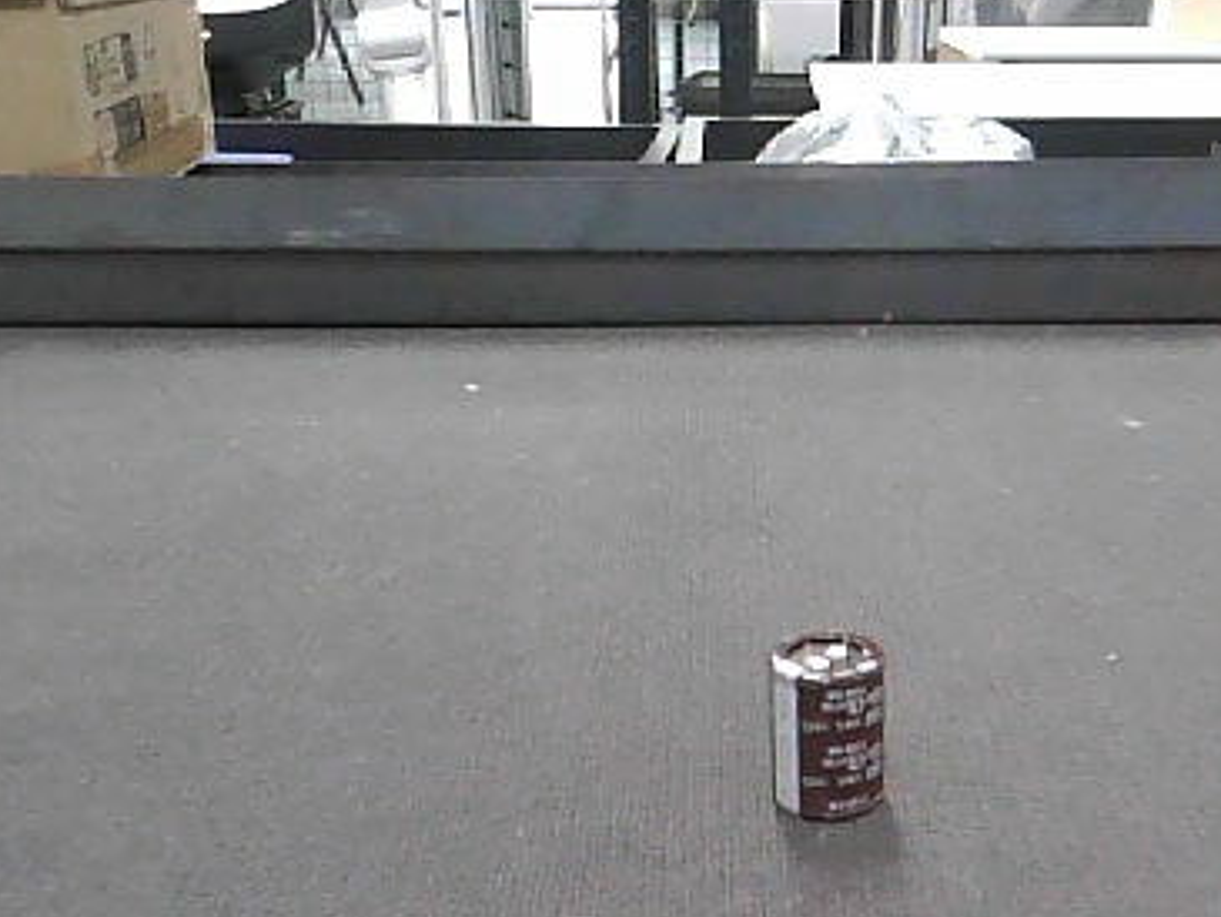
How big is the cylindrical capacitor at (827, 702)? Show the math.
Real size: about 4.9 cm
Opposite edges: (827, 634), (827, 821)
Size in pixels = 821 - 634 = 187 px
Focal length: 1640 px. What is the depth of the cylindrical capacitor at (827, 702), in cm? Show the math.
Distance from the camera = focal length * real size / size in pixels = 1640 * 4.9 / 187 = 43.0 cm
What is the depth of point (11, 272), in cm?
88.2
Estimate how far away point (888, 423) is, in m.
0.736
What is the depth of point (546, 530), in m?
0.626
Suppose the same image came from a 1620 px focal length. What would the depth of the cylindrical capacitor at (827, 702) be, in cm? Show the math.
Distance from the camera = focal length * real size / size in pixels = 1620 * 4.9 / 187 = 42.4 cm
